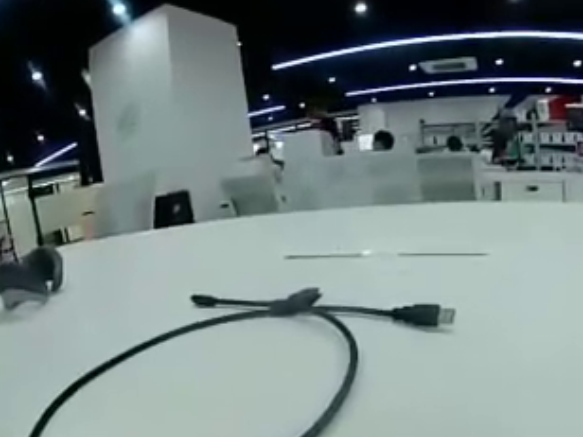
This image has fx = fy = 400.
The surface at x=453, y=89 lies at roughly 585 cm from the camera.
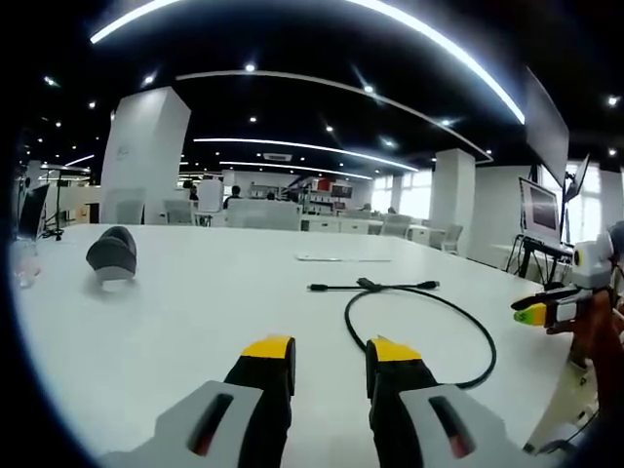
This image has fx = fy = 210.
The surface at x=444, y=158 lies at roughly 395 cm from the camera.
